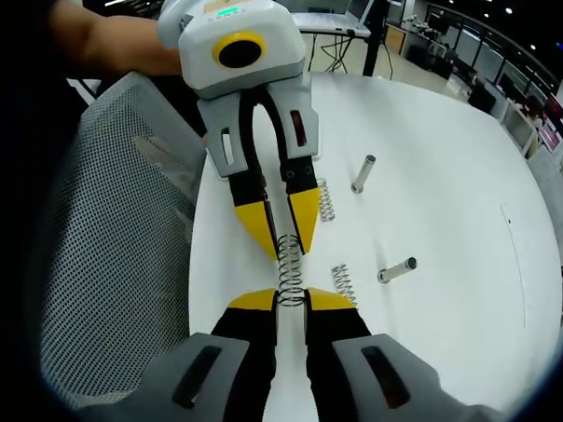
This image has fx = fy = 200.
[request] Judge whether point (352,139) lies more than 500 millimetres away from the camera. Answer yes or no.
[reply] No
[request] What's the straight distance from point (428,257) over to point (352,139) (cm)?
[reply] That's roughly 21.2 centimetres.
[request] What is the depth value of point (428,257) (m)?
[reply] 0.190 metres or so.
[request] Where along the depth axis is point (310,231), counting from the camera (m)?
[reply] The depth is 0.136 metres.
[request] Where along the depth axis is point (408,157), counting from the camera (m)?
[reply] Maybe 0.272 metres.
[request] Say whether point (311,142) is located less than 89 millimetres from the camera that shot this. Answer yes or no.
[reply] No
